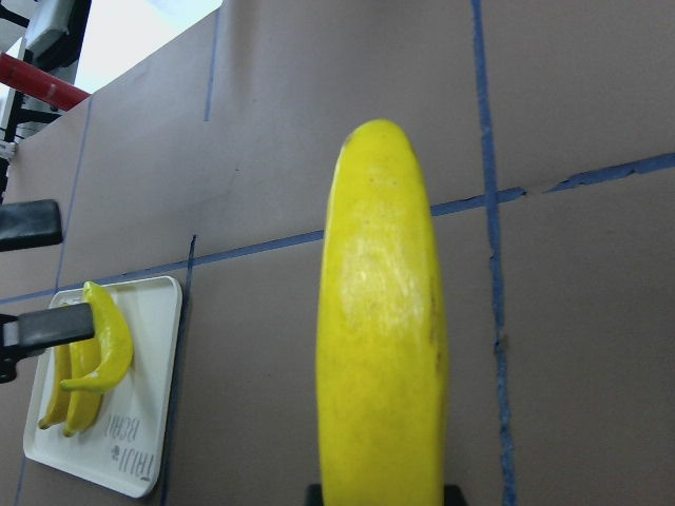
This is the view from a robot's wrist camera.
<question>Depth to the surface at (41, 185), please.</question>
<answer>approximately 1049 mm</answer>
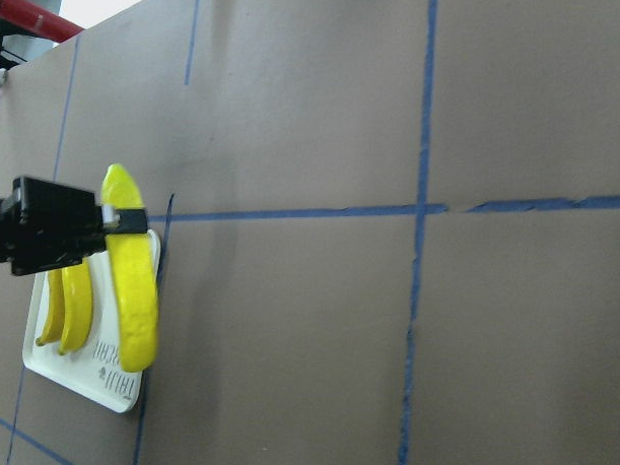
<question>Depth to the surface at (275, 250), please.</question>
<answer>approximately 554 mm</answer>
